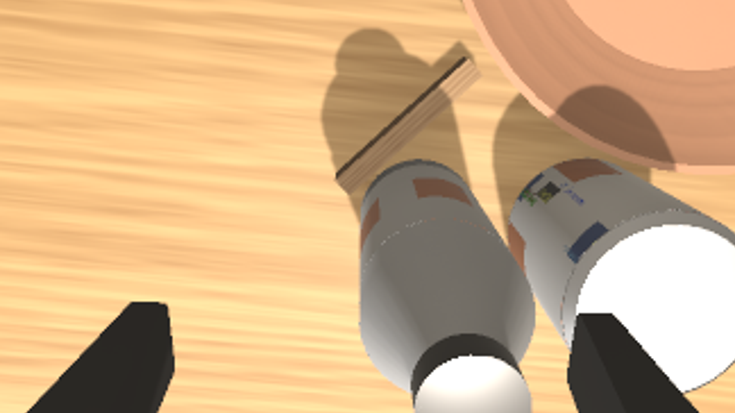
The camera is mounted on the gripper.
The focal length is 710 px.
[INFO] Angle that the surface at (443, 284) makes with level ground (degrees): 66
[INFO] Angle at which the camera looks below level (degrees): 75
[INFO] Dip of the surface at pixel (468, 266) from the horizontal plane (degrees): 66
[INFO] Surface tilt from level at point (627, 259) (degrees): 0
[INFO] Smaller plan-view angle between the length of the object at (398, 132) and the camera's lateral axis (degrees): 43
